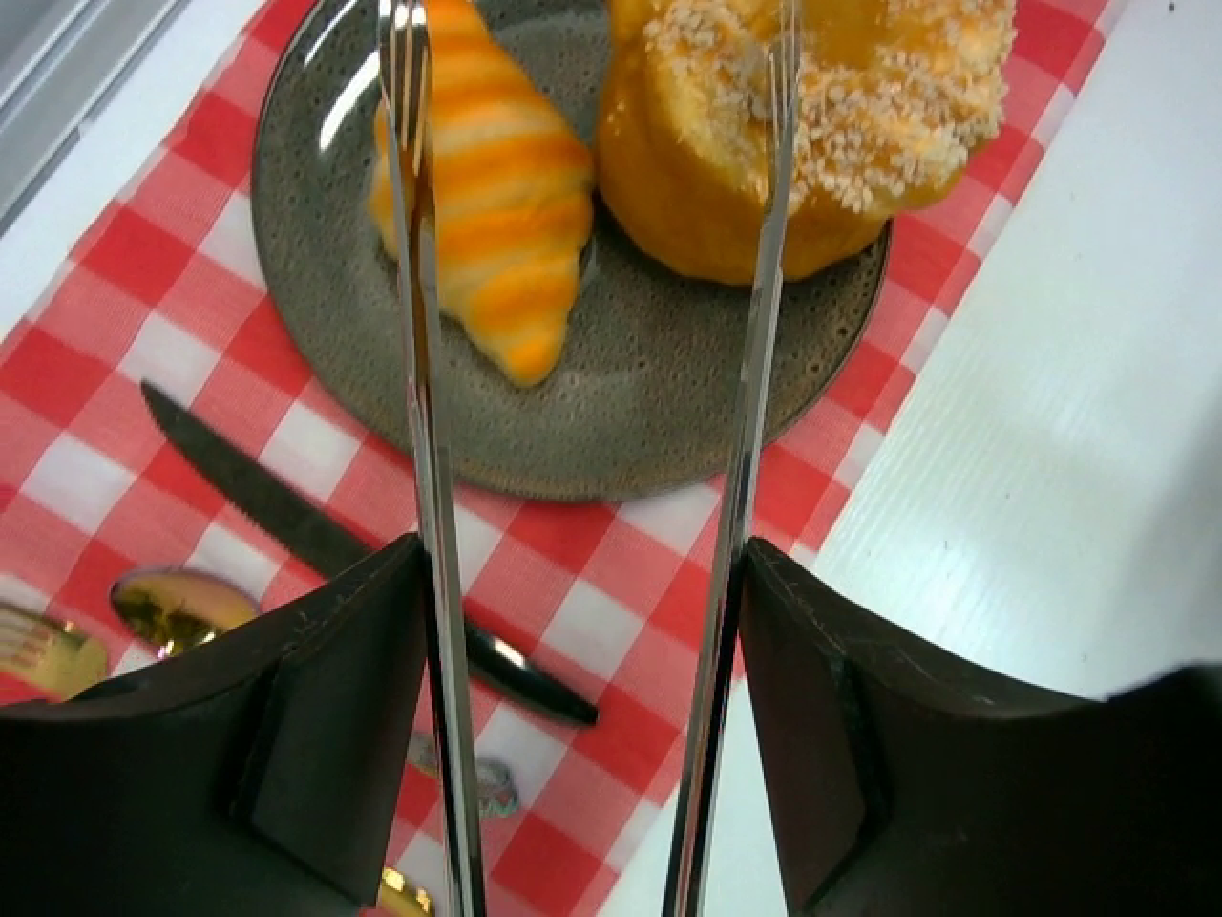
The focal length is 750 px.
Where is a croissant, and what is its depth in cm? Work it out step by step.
Pixel: (510, 163)
Edges: (507, 54), (522, 386)
Size in pixels = √((522 − 507)² + (386 − 54)²) = 332 px
Physical size ≈ 11.8 cm
Distance from the camera = focal length × physical size ÷ size in pixels = 750 × 11.8 ÷ 332 = 26.7 cm
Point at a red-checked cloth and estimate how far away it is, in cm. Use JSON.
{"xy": [596, 587], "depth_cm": 29.1}
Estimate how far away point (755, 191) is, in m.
0.21
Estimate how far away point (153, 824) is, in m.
0.06
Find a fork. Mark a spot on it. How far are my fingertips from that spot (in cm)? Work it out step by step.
Where the fingertips would meet: pixel (584, 552), depth ≈ 14.9 cm
Fork: pixel (48, 650), depth ≈ 27.4 cm
Ahead = object depth − fingertip depth = 27.4 − 14.9 = 12.5 cm
Right of the fingertips ≈ -20.4 cm
Down from the fingertips ≈ 5.2 cm
Total distance = √(ahead² + right² + down²) = √(12.5² + (-20.4)² + 5.2²) = 24.5 cm
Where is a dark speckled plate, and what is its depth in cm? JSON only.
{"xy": [631, 419], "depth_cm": 28.7}
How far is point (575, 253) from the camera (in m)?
0.27
